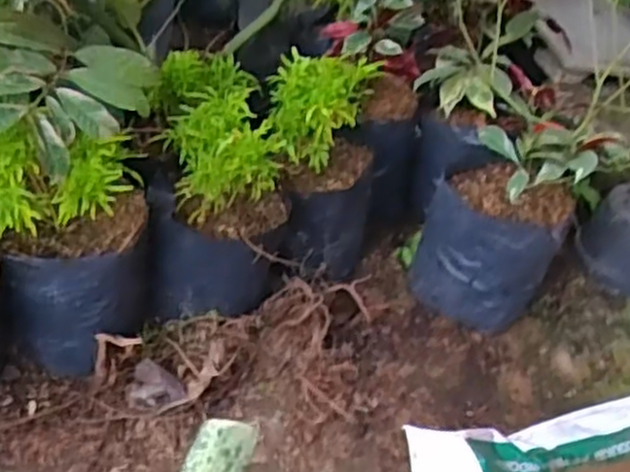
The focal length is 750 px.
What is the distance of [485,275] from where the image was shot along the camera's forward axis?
839mm

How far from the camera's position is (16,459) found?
2.271ft

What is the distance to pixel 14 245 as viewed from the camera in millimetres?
707

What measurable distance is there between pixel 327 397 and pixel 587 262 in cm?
42.8

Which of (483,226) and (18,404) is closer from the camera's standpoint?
(18,404)

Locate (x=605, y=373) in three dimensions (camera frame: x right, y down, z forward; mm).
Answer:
(331, 157, 863)

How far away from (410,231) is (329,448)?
1.187ft

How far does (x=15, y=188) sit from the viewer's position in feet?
2.04

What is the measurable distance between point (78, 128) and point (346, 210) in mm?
340

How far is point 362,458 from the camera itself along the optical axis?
0.74m

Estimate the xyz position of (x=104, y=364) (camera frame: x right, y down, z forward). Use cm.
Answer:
(-20.9, 12.8, 73.7)

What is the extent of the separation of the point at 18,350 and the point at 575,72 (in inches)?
34.27

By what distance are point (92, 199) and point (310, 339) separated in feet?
0.97

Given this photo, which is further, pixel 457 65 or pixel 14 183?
pixel 457 65

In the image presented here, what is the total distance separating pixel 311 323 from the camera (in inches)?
32.34

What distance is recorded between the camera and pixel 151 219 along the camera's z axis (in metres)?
0.76

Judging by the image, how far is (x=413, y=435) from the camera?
70.1 centimetres

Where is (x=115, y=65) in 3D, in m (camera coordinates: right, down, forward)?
(-0.174, -0.149, 0.647)

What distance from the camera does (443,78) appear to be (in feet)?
2.97

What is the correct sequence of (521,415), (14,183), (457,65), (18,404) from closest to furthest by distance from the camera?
(14,183), (18,404), (521,415), (457,65)

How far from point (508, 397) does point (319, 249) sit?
10.52 inches

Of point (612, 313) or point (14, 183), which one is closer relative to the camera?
point (14, 183)

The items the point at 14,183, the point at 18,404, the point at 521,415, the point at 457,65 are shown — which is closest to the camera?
the point at 14,183
